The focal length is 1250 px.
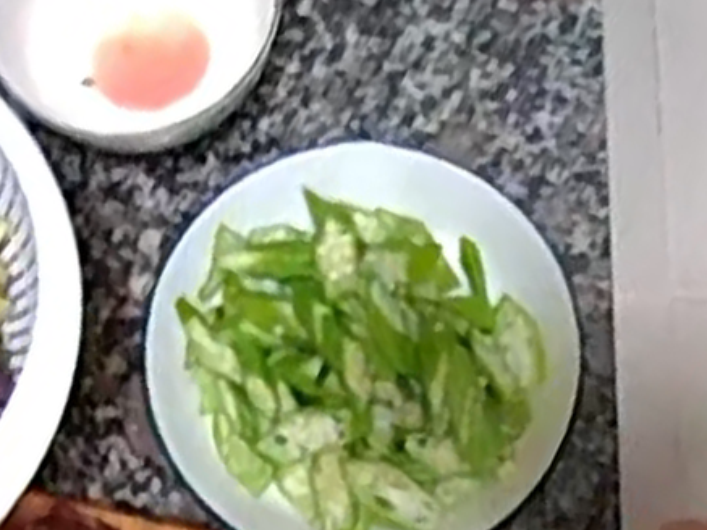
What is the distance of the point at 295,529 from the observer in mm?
492

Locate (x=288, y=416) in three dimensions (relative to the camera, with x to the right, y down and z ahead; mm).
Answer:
(-26, 60, 495)

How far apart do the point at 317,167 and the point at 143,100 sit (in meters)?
0.09

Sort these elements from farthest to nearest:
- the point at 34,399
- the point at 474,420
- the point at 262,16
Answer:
the point at 262,16, the point at 474,420, the point at 34,399

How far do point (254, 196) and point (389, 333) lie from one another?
89 mm

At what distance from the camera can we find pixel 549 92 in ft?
1.88

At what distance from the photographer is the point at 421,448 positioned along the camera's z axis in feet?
1.65

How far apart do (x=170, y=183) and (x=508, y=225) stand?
153 mm

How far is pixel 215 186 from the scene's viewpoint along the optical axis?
563 millimetres

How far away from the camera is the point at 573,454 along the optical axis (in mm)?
525

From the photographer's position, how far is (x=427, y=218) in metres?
0.54

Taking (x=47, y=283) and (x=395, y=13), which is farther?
(x=395, y=13)

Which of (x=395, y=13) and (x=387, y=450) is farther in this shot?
(x=395, y=13)

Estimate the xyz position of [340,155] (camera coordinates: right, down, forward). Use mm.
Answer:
(-6, -47, 532)

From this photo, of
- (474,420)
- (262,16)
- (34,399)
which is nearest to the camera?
(34,399)

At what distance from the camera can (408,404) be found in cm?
50.4

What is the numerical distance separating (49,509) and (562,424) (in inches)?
8.20

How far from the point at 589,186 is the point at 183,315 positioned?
0.627 ft

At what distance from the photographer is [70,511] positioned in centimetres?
48.9

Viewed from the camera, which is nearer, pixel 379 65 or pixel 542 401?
pixel 542 401

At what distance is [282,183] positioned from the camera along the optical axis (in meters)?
0.54

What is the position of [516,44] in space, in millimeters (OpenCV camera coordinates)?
(76, -103, 583)

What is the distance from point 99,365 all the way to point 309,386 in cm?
10.4
